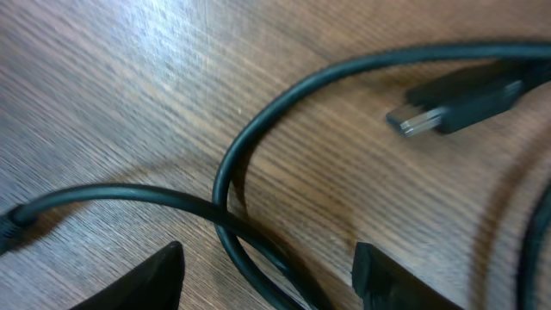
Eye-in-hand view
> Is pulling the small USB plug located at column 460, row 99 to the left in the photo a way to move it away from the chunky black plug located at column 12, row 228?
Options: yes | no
no
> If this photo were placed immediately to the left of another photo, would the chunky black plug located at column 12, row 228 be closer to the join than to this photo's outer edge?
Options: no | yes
no
